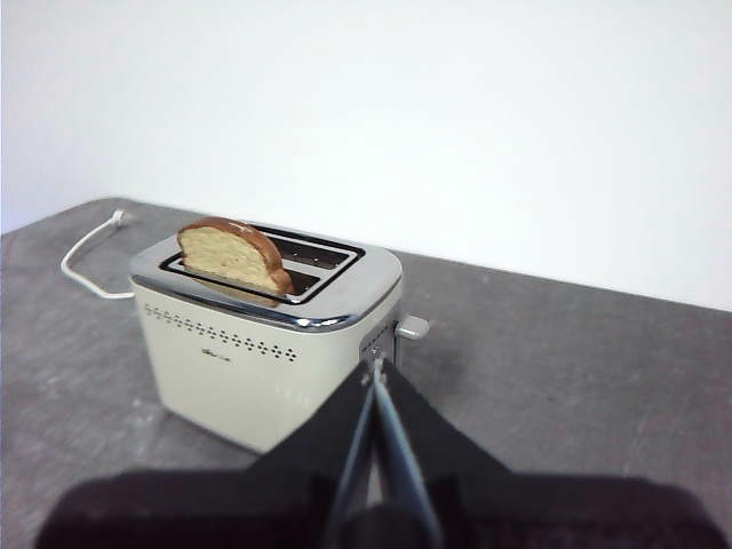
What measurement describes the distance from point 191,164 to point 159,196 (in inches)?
5.15

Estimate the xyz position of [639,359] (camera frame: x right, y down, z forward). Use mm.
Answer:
(325, 107, 638)

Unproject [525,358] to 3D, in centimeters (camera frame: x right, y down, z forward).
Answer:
(18.7, 10.7, 64.1)

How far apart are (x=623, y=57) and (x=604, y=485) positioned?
72.2cm

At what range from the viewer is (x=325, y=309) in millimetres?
409

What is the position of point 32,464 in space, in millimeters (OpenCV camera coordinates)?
(-332, 187, 500)

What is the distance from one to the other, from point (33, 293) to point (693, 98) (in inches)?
37.77

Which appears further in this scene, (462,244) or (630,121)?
(462,244)

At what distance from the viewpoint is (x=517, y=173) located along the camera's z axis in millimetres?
769

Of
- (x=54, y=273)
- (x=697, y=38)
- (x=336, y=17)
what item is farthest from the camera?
(x=54, y=273)

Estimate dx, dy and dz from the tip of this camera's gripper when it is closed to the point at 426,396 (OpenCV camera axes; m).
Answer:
(0.057, 0.110, 0.460)

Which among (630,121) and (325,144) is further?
(325,144)

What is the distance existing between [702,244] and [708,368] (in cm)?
18.5

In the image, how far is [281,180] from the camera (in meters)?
0.95

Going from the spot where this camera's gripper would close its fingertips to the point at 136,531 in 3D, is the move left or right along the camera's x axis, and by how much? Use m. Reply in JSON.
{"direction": "left", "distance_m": 0.025}

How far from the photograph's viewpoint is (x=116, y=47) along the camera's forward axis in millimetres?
959

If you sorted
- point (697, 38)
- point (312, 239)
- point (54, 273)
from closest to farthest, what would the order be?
point (312, 239), point (697, 38), point (54, 273)

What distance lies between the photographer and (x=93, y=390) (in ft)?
1.96

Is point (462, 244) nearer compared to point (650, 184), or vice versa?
point (650, 184)

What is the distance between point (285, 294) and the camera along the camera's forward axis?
42.7cm

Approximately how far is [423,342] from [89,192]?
0.91 m

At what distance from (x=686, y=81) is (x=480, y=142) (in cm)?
26.5

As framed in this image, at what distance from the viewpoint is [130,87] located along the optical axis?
988 mm

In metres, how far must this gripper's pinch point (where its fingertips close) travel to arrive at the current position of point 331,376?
0.30

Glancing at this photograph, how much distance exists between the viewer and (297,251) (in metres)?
0.50

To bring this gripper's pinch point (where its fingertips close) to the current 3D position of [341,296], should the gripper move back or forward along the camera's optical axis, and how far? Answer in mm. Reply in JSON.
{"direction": "forward", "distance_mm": 301}

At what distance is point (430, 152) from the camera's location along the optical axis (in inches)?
31.83
